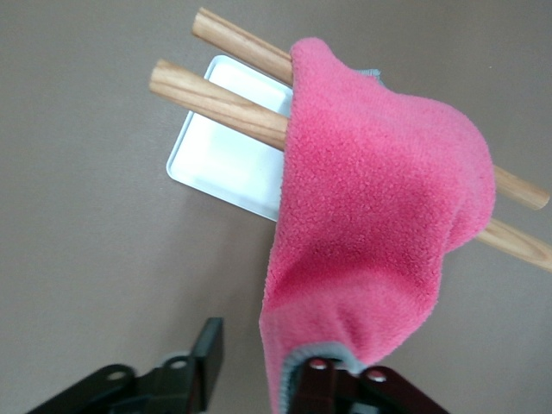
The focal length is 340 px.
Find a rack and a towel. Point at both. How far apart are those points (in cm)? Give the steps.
Rack: at (216, 96), depth ≈ 13.9 cm
Towel: at (371, 224), depth ≈ 14.0 cm
Offset in the image plane ≈ 8.4 cm
Depth offset = 14.0 - 13.9 = 0.1 cm
Straight-line distance = √(offset in the image plane² + depth offset²) = √(8.4² + 0.1²) = 8.4 cm
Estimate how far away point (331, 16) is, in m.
0.29
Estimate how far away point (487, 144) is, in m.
0.32
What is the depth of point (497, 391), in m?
0.33
